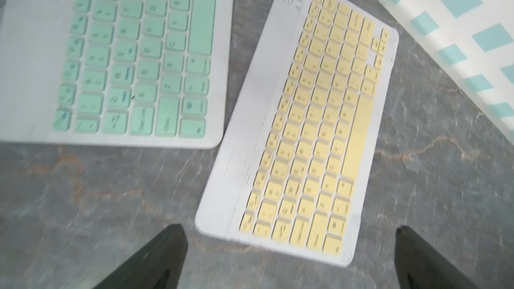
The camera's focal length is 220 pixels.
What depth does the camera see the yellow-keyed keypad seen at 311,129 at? 21.0 cm
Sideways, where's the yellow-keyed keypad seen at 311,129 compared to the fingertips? 2.3 cm right
